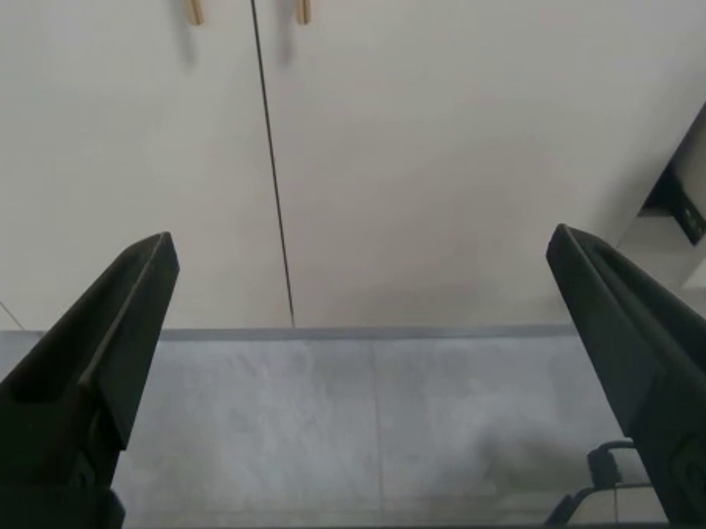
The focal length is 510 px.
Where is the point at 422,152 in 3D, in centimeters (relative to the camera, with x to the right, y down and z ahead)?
(6.6, -10.9, 49.5)

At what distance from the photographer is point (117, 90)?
427 mm

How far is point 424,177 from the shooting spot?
0.519 metres

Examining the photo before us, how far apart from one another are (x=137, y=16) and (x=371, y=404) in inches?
22.68

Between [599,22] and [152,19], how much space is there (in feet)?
1.154

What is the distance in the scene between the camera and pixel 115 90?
427 millimetres

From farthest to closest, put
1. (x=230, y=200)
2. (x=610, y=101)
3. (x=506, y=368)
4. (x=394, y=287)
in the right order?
(x=506, y=368)
(x=394, y=287)
(x=230, y=200)
(x=610, y=101)

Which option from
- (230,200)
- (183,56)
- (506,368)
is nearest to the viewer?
(183,56)

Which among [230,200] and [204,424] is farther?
[204,424]

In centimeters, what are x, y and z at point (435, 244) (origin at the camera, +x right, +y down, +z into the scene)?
(9.4, -2.4, 59.5)

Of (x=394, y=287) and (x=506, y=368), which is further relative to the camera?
(x=506, y=368)

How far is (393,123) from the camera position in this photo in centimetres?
46.7

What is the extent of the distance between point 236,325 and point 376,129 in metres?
0.359

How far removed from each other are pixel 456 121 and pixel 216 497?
0.550 metres

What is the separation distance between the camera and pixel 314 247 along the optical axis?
0.590 meters

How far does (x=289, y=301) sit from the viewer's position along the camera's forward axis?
666 mm

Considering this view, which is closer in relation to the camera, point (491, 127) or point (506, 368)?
point (491, 127)

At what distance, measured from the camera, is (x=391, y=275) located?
633 millimetres

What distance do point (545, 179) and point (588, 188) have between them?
5.2cm

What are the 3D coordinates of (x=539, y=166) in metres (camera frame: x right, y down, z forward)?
(0.185, -0.098, 0.515)

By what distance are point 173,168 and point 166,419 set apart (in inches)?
15.75

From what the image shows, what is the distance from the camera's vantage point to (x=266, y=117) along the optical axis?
0.456 metres

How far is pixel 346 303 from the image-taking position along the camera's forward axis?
0.674 meters
